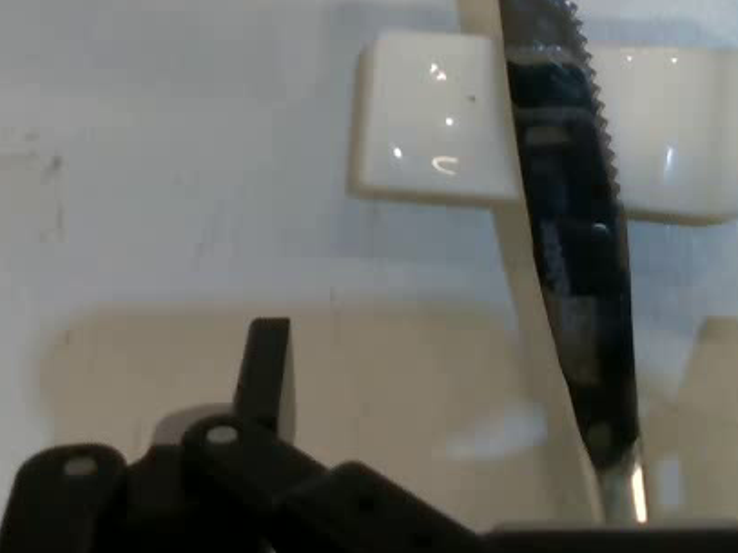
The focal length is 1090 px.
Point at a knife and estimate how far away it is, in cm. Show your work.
Pixel: (557, 111)
Opposite edges: (524, 185), (614, 171)
Size in the image = √((614 - 524)² + (185 - 171)²) = 91 px
Actual size ≈ 1.6 cm
Depth = focal length · actual size / size in the image = 1090 · 1.6 / 91 = 19.2 cm
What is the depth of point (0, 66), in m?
0.230
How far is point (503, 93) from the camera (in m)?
0.204
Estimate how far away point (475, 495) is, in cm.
21.7
